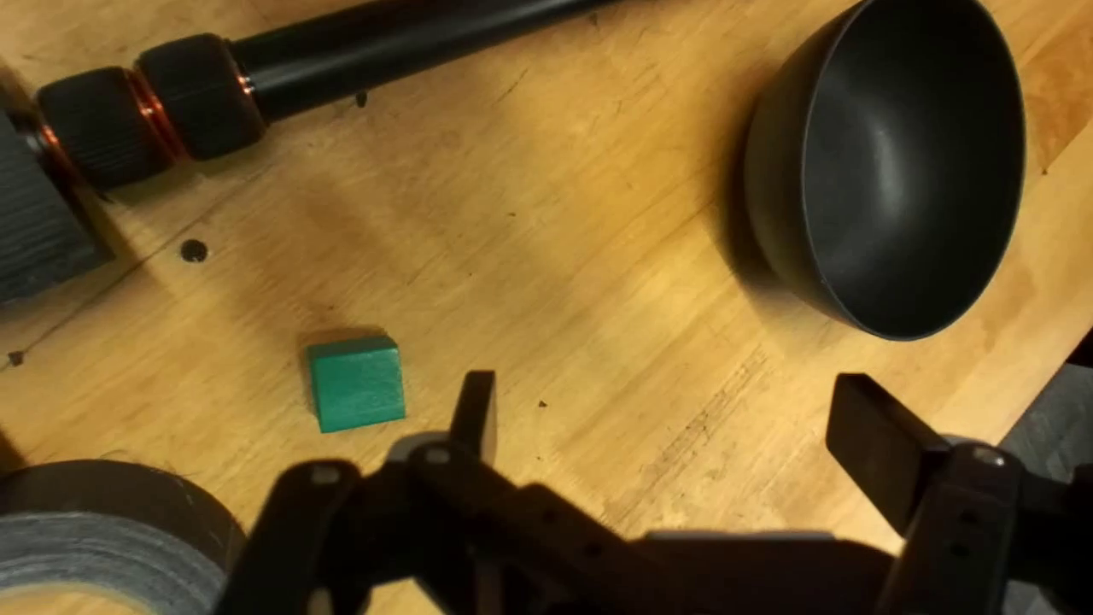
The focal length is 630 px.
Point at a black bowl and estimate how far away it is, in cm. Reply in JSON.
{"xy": [914, 161], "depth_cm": 36.4}
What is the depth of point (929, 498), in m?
0.096
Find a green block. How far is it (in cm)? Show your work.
Position in the image: (359, 389)
Edge pixels: (310, 388), (401, 372)
Apparent size = sqrt((401 - 310)^2 + (388 - 372)^2) = 92 px
Real size ≈ 3.6 cm
Depth = focal length * real size / apparent size = 630 * 3.6 / 92 = 24.7 cm
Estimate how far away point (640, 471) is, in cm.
34.4
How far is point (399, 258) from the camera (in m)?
0.276
